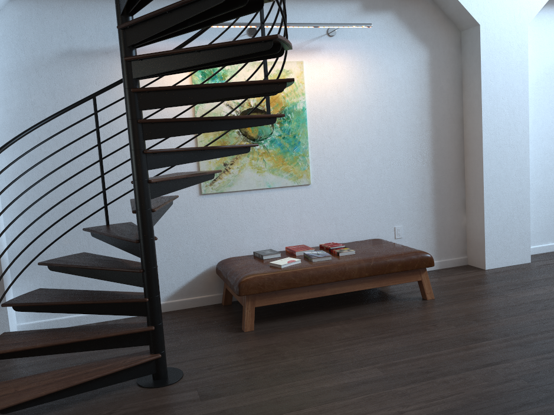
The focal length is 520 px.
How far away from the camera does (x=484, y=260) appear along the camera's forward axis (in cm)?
559

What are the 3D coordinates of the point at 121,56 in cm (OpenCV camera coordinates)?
(-94, -91, 316)

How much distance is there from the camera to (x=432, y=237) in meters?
5.70

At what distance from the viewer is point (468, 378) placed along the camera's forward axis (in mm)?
3130

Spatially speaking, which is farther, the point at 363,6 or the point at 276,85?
the point at 363,6

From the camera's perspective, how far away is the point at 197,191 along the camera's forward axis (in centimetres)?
487

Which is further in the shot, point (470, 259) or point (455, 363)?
point (470, 259)

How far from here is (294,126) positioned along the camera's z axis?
5096 millimetres

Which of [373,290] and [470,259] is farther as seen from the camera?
[470,259]

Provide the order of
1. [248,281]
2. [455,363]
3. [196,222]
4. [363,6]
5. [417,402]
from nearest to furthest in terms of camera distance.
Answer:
[417,402] → [455,363] → [248,281] → [196,222] → [363,6]

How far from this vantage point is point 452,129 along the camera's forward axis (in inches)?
223

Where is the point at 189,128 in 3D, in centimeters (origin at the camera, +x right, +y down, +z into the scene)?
(-56, -51, 336)

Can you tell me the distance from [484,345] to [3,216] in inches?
154

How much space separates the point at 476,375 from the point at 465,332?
0.72 m

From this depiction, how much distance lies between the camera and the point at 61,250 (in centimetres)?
455

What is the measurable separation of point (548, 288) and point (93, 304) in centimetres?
393

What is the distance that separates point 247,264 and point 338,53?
228 centimetres

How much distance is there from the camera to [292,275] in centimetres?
426

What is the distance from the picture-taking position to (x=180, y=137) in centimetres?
478

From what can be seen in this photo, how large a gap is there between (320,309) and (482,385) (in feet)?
5.91

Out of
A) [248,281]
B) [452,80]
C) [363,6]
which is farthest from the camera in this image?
[452,80]

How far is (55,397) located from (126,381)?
0.51 m

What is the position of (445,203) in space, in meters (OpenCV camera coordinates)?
(1.84, -0.04, 5.72)
